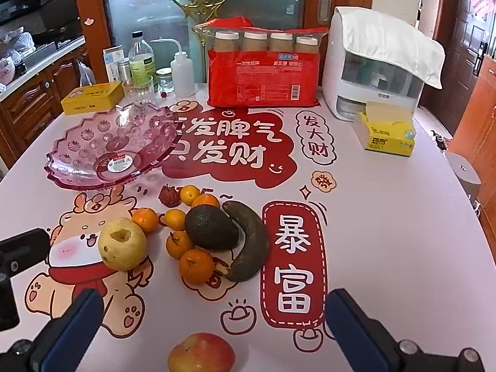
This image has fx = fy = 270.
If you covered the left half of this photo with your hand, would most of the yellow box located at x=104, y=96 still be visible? no
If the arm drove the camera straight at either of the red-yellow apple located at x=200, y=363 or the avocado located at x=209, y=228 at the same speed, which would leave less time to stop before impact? the red-yellow apple
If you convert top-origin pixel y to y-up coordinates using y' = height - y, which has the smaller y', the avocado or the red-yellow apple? the red-yellow apple
